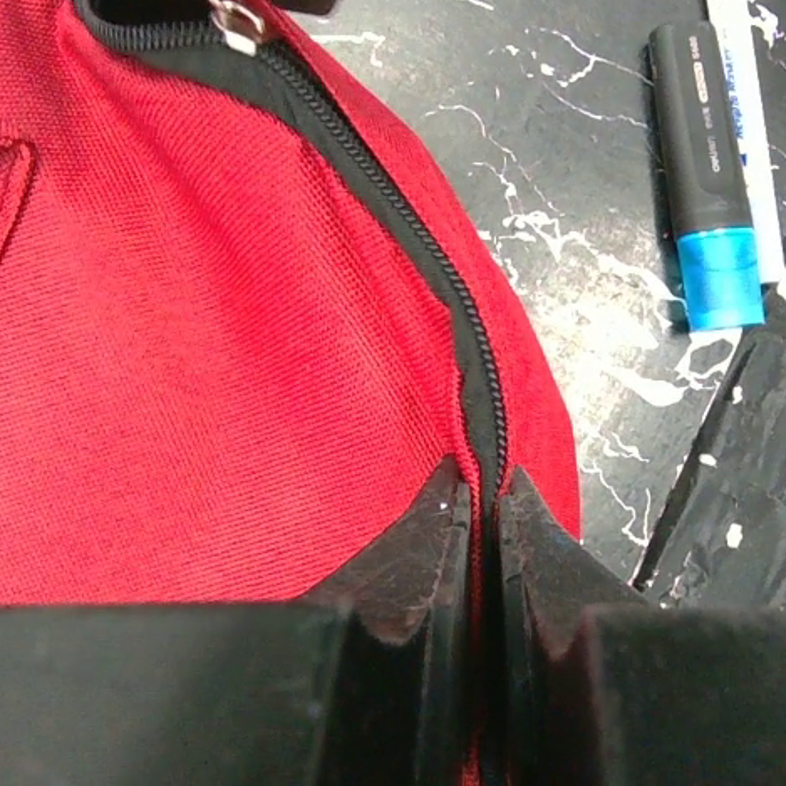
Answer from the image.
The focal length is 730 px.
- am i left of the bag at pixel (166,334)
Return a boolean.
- false
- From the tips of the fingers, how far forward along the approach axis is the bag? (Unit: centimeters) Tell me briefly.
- Approx. 4 centimeters.
